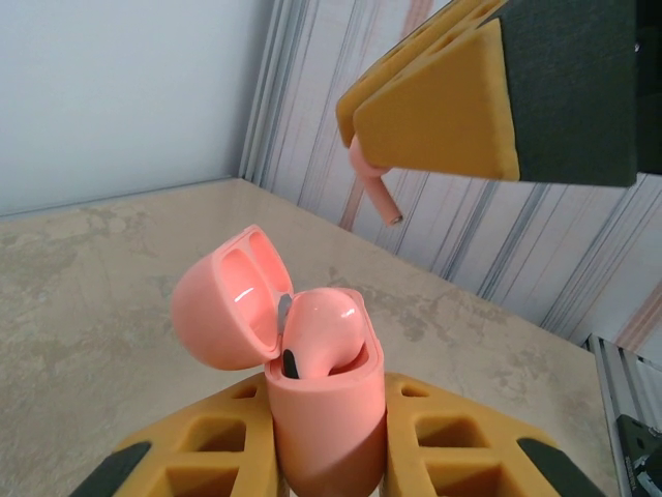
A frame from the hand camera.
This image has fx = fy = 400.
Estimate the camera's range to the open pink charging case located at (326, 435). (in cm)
I'd say 6 centimeters.
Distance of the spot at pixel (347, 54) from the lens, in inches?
It's roughly 29 inches from the lens.
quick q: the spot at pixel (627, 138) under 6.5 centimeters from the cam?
no
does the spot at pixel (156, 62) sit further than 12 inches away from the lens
yes
